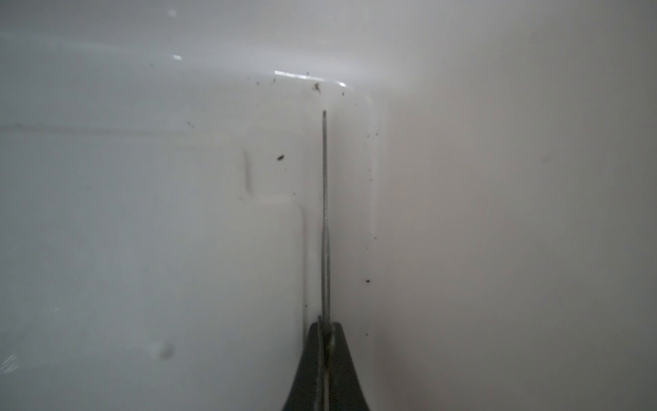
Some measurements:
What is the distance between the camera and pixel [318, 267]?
9.4cm, roughly.
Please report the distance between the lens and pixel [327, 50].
Its depth is about 8.1cm.
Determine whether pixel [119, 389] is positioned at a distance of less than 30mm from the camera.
No
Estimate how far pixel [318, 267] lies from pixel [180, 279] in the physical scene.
I'd say 4.9cm.
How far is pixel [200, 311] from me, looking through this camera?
Close to 8.2cm.
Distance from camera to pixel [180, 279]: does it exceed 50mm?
Yes
